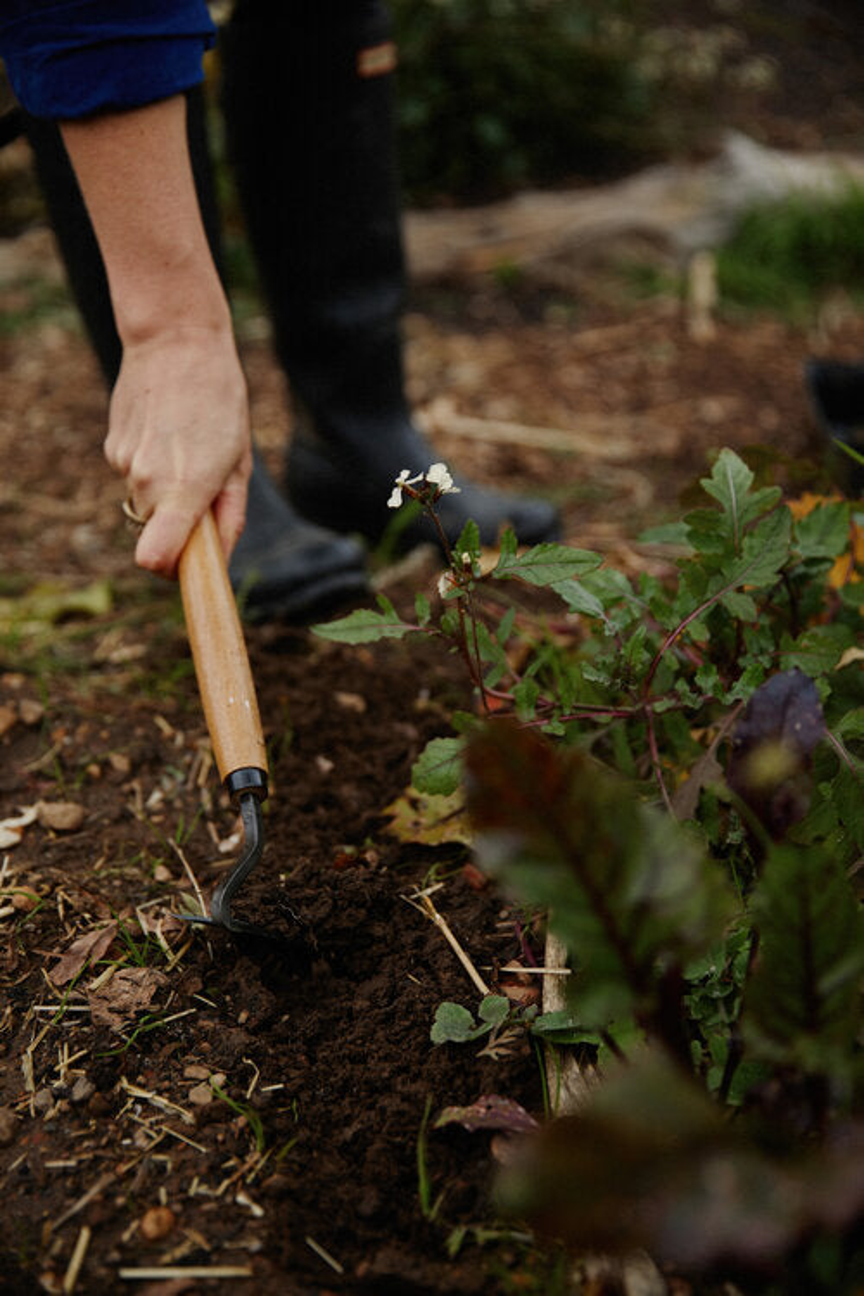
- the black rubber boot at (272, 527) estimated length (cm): 43.6
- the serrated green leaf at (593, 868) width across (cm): 6.2
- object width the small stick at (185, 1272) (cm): 0.6
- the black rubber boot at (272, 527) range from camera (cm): 128.5
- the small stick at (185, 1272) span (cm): 6.3
